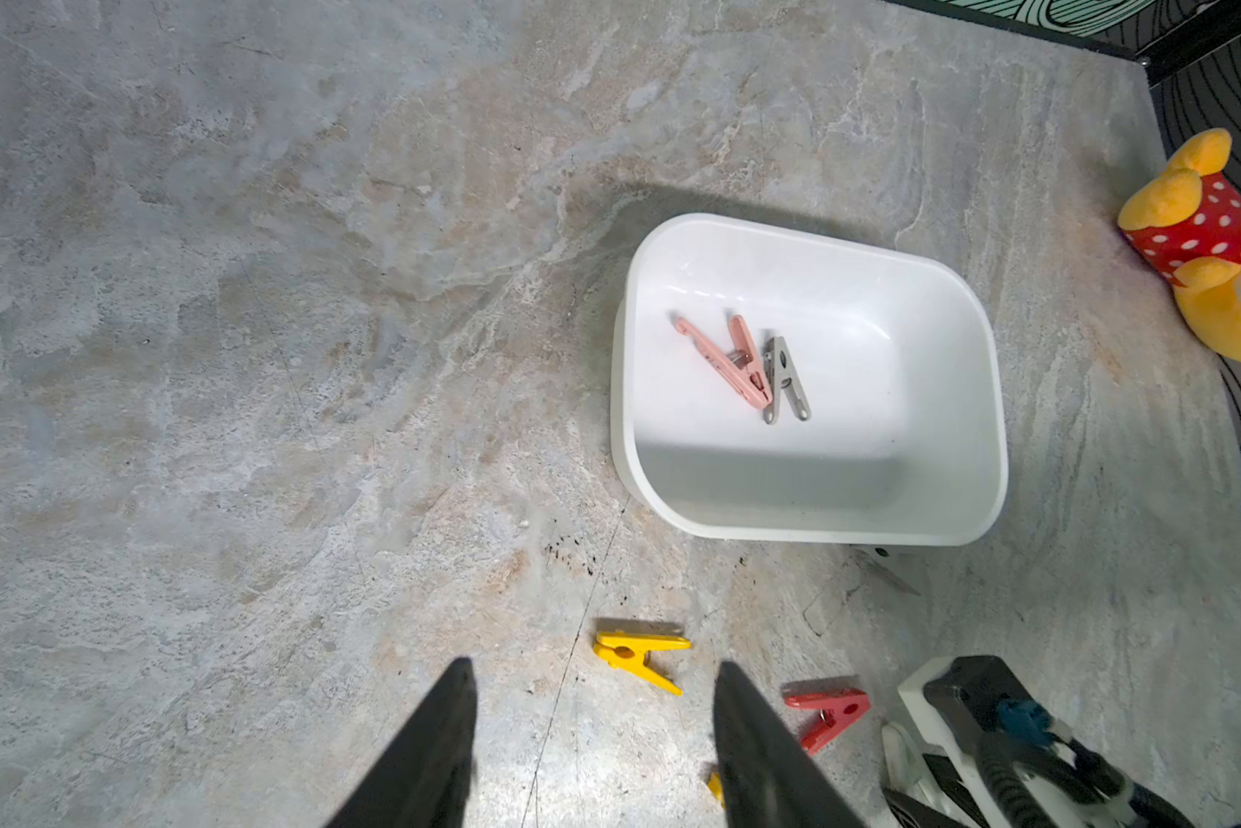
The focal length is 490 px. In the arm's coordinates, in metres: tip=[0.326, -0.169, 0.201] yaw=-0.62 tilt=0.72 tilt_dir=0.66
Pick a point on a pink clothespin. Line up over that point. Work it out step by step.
Pink clothespin: pixel (743, 372)
Going straight down, the gripper lands at: (511, 570)
Offset right in the picture ≈ 0.144 m
Offset up in the picture ≈ 0.113 m
Picture right, in the arm's axes = (cos(yaw), sin(yaw)) = (cos(-0.62), sin(-0.62)) = (0.814, -0.581)
Picture up, in the arm's axes = (-sin(yaw), cos(yaw)) = (0.581, 0.814)
Move = offset right · picture right + offset up · picture up = 0.144 · (0.814, -0.581) + 0.113 · (0.581, 0.814) = (0.183, 0.008) m
Goal = tip + move = (0.326, -0.169) + (0.183, 0.008) = (0.509, -0.161) m
Distance to move = √(0.183² + 0.008²) = 0.183 m
Lined up before moving (within 0.02 m)? 0.183 ≥ 0.02, so no
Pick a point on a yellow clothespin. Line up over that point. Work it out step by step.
Yellow clothespin: pixel (625, 649)
Going straight down, the gripper lands at: (511, 570)
Offset right in the picture ≈ 0.066 m
Offset up in the picture ≈ -0.043 m
Picture right, in the arm's axes = (cos(yaw), sin(yaw)) = (cos(-0.62), sin(-0.62)) = (0.814, -0.581)
Picture up, in the arm's axes = (-sin(yaw), cos(yaw)) = (0.581, 0.814)
Move = offset right · picture right + offset up · picture up = 0.066 · (0.814, -0.581) + (-0.043) · (0.581, 0.814) = (0.029, -0.073) m
Goal = tip + move = (0.326, -0.169) + (0.029, -0.073) = (0.355, -0.242) m
Distance to move = √(0.029² + (-0.073)²) = 0.079 m
Lined up before moving (within 0.02 m)? 0.079 ≥ 0.02, so no
